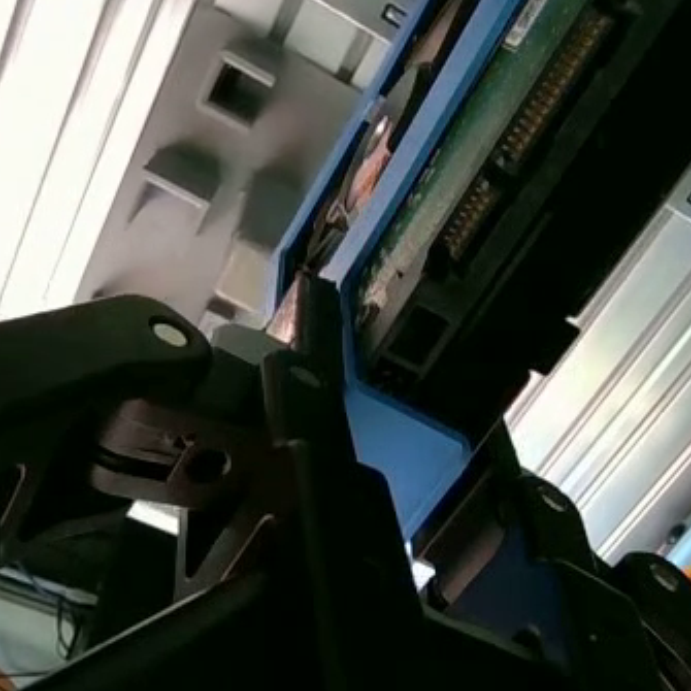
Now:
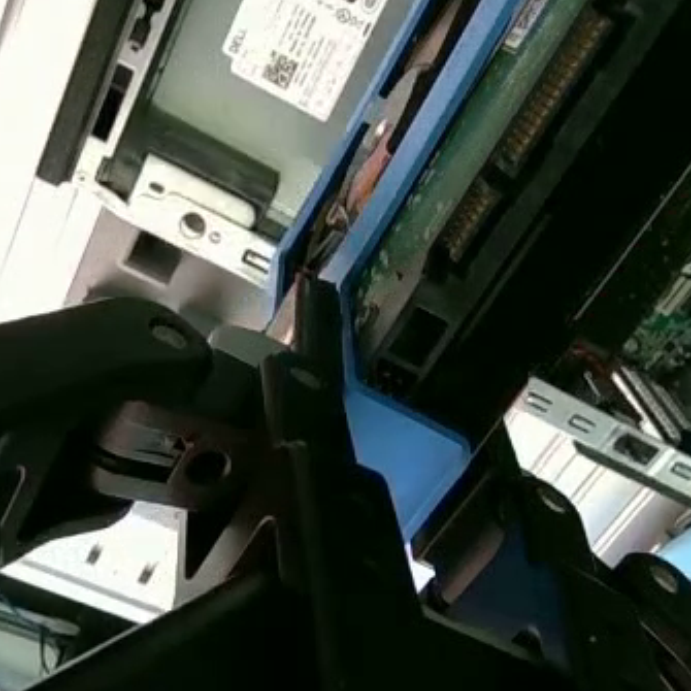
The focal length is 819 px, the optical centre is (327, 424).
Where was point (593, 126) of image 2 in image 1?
moved
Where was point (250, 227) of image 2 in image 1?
out of view
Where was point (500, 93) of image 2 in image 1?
moved
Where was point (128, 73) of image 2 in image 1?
out of view
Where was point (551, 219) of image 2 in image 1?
moved
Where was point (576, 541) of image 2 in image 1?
on the gripper
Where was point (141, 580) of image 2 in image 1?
hidden
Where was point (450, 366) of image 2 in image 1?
moved
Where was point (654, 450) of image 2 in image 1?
out of view
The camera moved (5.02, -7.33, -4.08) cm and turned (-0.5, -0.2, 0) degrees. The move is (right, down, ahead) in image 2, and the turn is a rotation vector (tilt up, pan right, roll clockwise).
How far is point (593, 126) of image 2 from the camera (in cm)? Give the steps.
Match in image 1: it moved, so can't triangulate
Depth by eye ≈ 11.8 cm
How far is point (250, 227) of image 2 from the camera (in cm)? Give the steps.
Match in image 1: out of view, so can't triangulate
Depth by eye ≈ 29.7 cm
